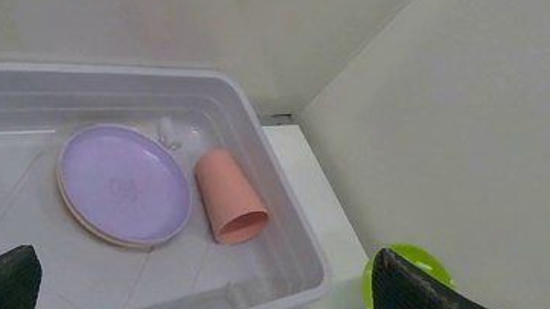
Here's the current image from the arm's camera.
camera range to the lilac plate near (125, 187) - 86.0 centimeters
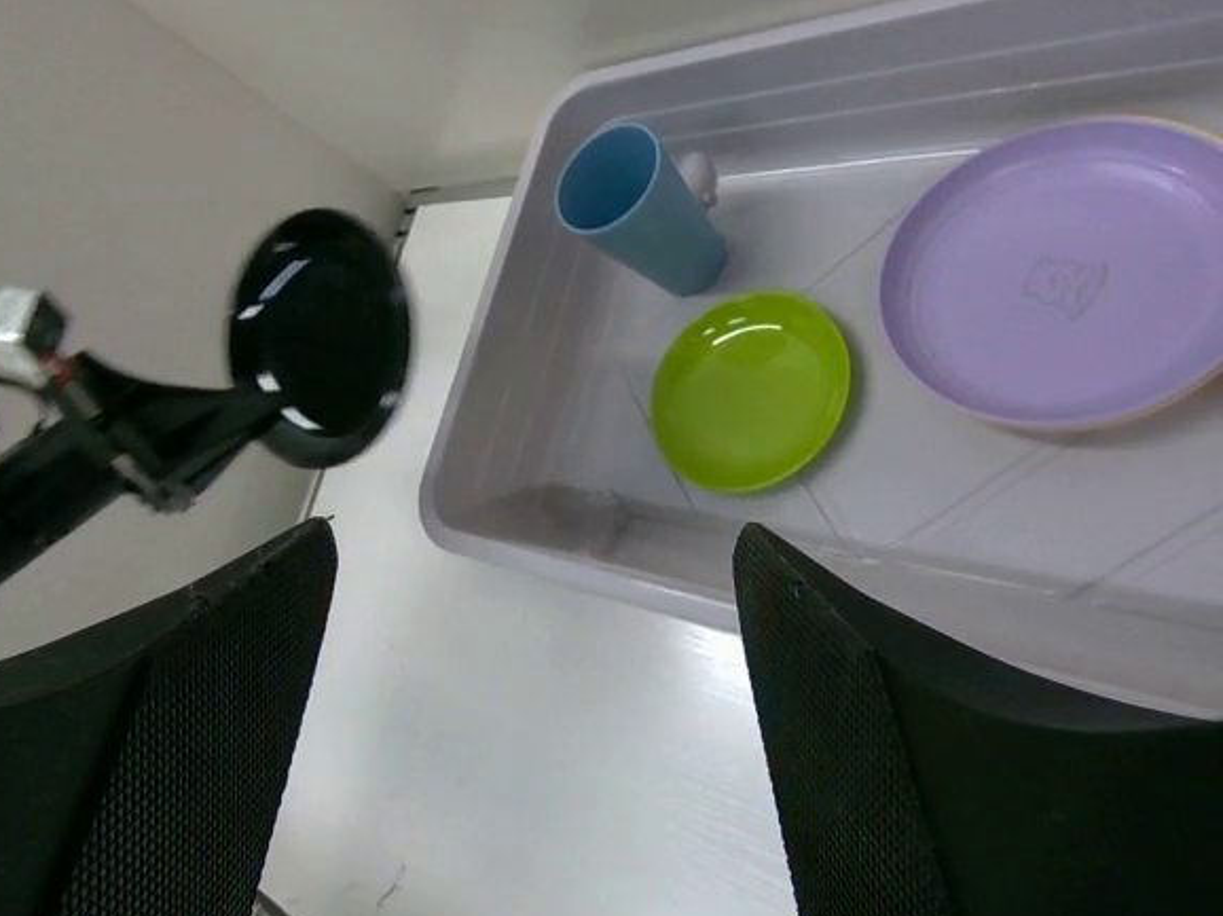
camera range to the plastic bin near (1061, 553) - 45.3 centimeters
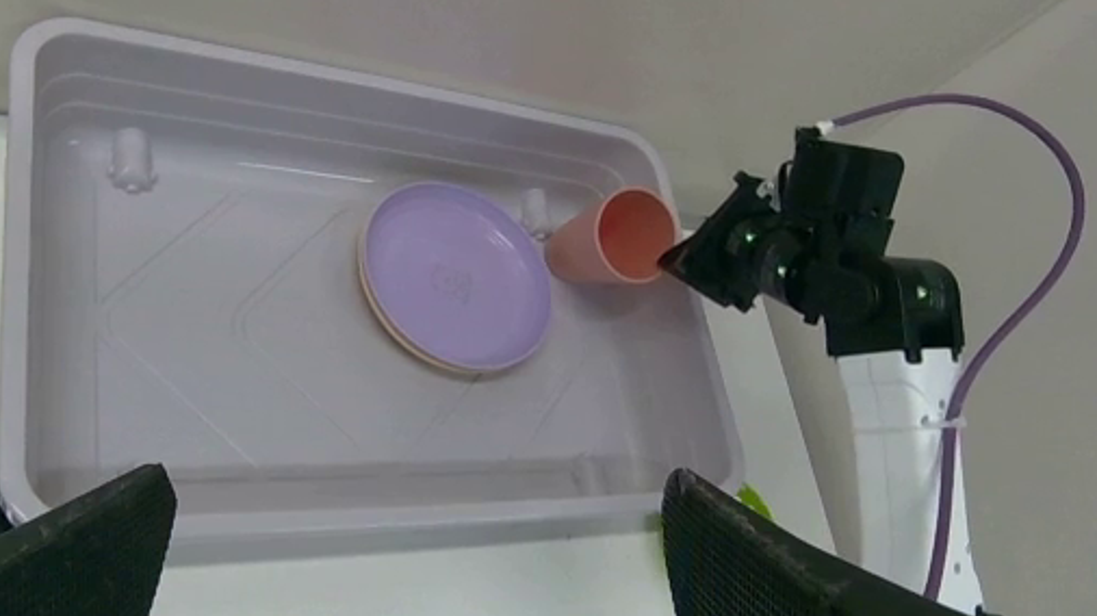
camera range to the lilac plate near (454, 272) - 82.1 centimeters
